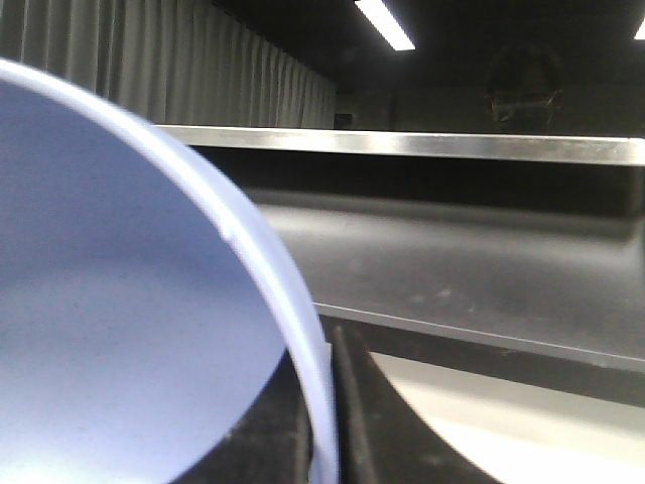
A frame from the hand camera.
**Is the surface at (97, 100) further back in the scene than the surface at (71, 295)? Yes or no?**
No

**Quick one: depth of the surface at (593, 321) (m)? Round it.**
0.30 m

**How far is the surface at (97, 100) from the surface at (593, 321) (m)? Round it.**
0.30 m

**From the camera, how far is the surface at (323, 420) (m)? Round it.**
0.08 m

